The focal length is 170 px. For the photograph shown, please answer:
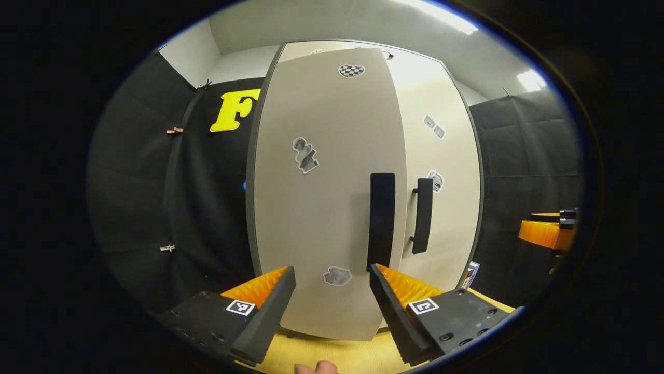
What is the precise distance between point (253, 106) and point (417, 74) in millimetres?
868

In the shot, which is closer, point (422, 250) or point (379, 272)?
point (379, 272)

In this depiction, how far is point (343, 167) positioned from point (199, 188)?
0.876m

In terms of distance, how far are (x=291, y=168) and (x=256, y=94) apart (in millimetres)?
917

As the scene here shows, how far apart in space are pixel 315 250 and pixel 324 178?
114mm

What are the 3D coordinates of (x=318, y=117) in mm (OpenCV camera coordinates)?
(-19, -120, 222)

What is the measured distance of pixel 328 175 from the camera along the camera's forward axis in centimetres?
21.6

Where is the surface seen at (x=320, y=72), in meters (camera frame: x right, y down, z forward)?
(-0.019, -0.233, 0.224)

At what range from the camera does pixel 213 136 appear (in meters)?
0.720

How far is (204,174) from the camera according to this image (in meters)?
0.705

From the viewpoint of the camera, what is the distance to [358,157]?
202 millimetres

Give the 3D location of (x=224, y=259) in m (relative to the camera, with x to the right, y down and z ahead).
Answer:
(-0.607, 0.452, 0.721)

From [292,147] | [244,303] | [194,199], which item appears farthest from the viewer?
[194,199]

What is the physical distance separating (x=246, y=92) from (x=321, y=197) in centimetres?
102.8

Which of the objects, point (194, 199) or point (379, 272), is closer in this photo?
point (379, 272)

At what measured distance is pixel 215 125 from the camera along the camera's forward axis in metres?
0.718

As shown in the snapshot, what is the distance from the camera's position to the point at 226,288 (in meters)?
0.700

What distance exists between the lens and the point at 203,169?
70.3 cm

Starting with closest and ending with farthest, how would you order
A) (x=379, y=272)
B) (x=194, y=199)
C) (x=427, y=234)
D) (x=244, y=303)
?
(x=244, y=303), (x=379, y=272), (x=427, y=234), (x=194, y=199)

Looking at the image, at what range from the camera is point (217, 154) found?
2.393 feet

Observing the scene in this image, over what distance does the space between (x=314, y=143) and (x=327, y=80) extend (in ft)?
0.434

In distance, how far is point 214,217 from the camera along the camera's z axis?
2.367ft

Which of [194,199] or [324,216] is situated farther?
[194,199]
